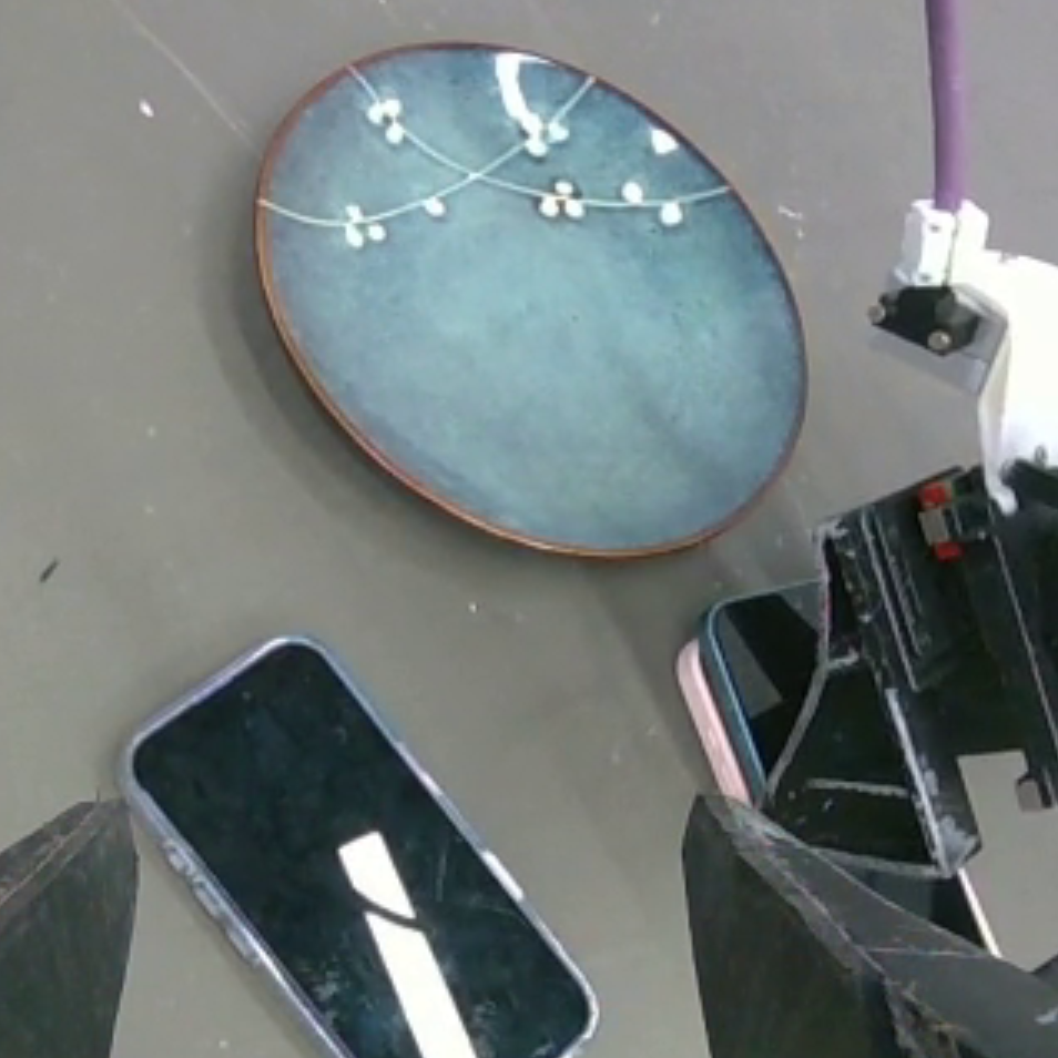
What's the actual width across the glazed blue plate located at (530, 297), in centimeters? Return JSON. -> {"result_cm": 20.8}
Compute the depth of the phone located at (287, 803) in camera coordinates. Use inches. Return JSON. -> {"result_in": 14.6}
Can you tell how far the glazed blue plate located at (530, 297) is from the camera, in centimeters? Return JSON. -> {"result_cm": 47.1}
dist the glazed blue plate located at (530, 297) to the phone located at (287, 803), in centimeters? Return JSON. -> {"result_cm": 21.5}
